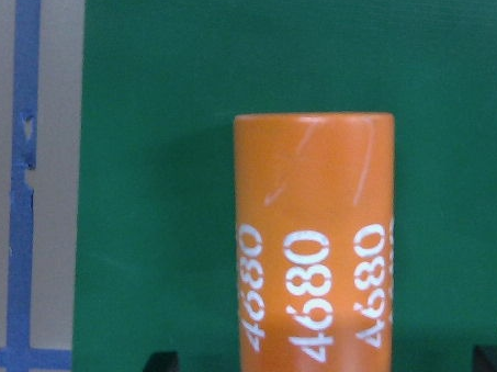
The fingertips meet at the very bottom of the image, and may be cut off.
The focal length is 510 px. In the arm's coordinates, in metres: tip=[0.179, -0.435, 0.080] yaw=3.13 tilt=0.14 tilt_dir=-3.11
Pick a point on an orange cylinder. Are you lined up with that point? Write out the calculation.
Orange cylinder: at (313, 172)
Going straight down, the gripper lands at: (322, 362)
Gap right in the image ≈ -0.007 m
Gap up in the image ≈ 0.062 m
Image right, in the arm's axes = (cos(yaw), sin(yaw)) = (cos(3.13), sin(3.13)) = (-1.000, 0.012)
Image up, in the arm's axes = (-sin(yaw), cos(yaw)) = (-0.012, -1.000)
Move = gap right × image right + gap up × image up = -0.007 × (-1.000, 0.012) + 0.062 × (-0.012, -1.000) = (0.006, -0.062) m
Target = tip + move = (0.179, -0.435) + (0.006, -0.062) = (0.185, -0.497) m
Distance to move = √(0.006² + (-0.062)²) = 0.062 m
Lined up (within 0.02 m)? 0.062 ≥ 0.02, so no
